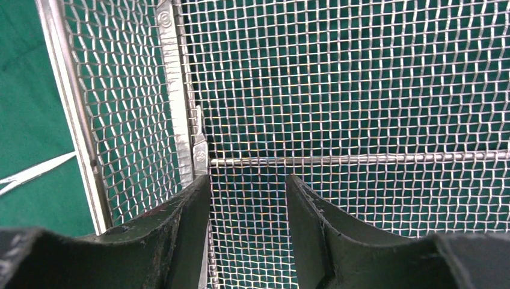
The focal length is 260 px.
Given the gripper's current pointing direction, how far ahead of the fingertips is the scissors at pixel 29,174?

0.9 inches

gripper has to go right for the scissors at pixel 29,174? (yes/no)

no

